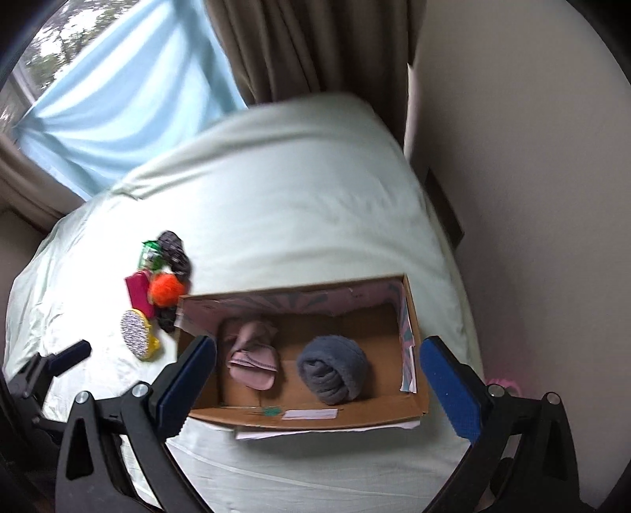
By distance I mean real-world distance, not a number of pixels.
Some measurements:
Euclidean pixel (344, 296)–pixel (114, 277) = 23.8 in
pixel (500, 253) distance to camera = 15.7 in
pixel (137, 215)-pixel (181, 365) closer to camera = pixel (181, 365)
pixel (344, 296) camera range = 11.9 in
